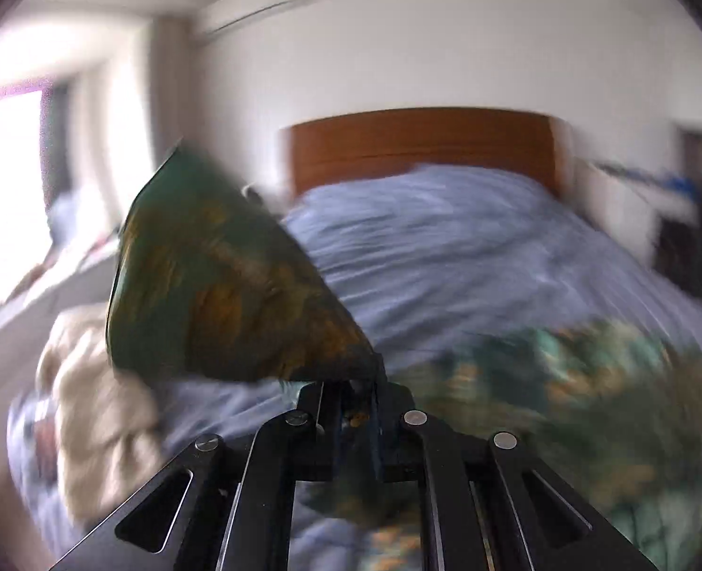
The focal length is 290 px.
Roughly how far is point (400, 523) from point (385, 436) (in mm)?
202

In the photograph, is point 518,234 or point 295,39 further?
point 295,39

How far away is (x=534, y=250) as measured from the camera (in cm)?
76.2

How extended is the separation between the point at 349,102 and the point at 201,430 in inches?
77.58

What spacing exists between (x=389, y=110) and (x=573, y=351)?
168.9 centimetres

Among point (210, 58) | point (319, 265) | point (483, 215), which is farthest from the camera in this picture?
point (210, 58)

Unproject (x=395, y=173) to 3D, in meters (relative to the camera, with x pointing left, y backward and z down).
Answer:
(-0.265, -1.658, -0.674)

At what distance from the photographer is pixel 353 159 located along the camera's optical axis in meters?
1.695

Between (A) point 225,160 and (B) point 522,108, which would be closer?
(B) point 522,108

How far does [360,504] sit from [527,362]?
0.282 m

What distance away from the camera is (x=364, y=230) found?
1.129 meters

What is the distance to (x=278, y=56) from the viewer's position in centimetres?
161.6

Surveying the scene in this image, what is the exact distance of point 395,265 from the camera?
769mm

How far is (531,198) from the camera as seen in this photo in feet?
3.928

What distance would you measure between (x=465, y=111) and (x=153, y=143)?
2122 mm

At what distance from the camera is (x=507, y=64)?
4.227 feet

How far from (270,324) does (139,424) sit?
1.245ft

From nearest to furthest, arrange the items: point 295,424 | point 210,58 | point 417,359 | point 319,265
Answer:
point 295,424 < point 417,359 < point 319,265 < point 210,58

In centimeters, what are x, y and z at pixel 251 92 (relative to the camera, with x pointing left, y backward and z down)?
(76.2, -177.8, -146.6)

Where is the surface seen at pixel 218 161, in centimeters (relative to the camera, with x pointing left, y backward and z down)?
(108.9, -208.1, -102.0)

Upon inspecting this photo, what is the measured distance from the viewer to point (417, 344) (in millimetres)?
449

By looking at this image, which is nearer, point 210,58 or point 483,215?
point 483,215

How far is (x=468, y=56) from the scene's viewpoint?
1342 mm
